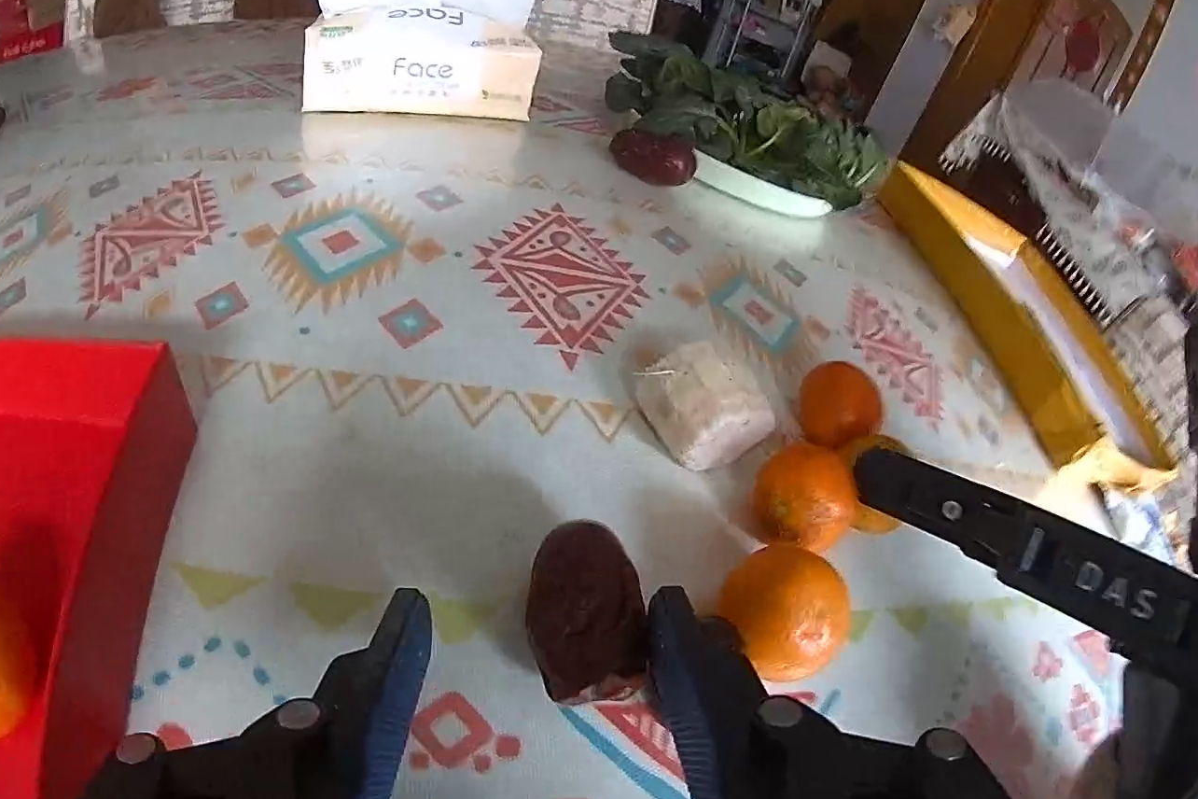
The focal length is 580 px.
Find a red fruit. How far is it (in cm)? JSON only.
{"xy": [655, 156], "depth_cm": 28.4}
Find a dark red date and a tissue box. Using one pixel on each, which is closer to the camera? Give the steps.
Dark red date: at (585, 627), depth ≈ 11.4 cm
Tissue box: at (422, 63), depth ≈ 26.6 cm
Depths: 11.4 < 26.6
Answer: dark red date
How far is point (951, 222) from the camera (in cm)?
33.1
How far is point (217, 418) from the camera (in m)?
0.153
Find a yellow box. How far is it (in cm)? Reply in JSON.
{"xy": [1019, 319], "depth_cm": 27.4}
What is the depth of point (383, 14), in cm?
25.3
